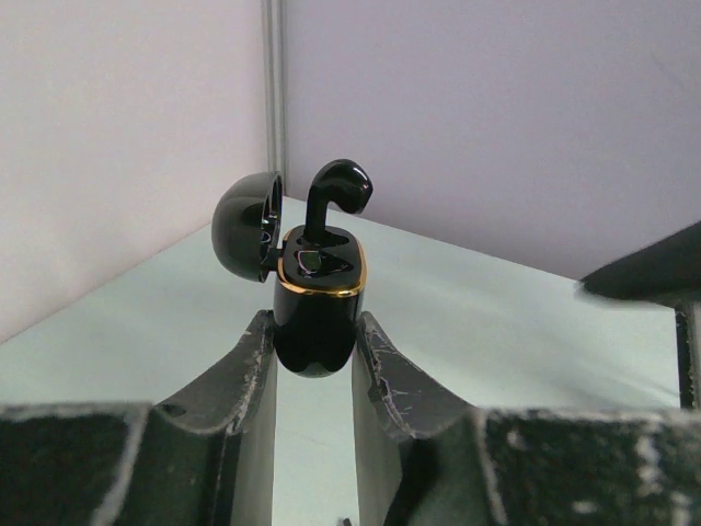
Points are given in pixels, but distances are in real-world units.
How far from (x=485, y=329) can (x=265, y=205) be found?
54.3 centimetres

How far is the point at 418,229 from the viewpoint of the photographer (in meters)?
0.881

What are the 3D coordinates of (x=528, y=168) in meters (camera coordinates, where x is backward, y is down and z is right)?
(-0.741, -0.147, 0.274)

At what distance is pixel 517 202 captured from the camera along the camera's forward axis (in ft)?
2.536

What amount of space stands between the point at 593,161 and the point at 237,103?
0.571 metres

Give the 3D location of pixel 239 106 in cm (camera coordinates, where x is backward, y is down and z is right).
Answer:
(-81.4, -27.3, -19.5)

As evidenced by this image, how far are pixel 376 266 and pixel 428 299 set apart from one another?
0.105 meters

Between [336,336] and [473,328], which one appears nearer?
[336,336]

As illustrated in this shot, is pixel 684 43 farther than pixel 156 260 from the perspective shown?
No

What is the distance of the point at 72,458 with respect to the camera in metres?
0.034

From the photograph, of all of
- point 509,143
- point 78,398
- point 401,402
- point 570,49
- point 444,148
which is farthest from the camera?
point 444,148

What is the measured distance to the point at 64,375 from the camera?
1.659 feet

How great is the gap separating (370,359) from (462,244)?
2.537 feet

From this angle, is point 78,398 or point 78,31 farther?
point 78,31

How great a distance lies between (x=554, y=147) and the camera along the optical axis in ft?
2.328

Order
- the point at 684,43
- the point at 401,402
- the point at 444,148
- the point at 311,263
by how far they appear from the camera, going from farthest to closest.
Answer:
the point at 444,148 > the point at 684,43 > the point at 311,263 > the point at 401,402

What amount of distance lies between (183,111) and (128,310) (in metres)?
0.313

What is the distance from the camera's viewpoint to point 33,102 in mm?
509

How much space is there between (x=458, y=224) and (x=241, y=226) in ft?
2.483

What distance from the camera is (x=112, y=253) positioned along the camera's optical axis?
2.162 feet

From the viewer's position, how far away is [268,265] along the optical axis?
12.1cm

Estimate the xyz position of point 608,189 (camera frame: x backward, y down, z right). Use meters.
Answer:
(-0.702, -0.108, 0.374)

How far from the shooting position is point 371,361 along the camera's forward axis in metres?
0.107
